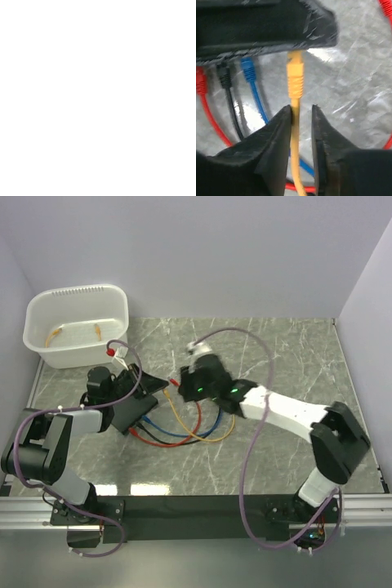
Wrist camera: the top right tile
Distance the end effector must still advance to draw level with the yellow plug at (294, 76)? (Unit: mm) approximately 6 mm
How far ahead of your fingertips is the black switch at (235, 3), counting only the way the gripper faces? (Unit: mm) approximately 8 mm
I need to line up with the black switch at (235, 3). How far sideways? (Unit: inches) left 1.0 in
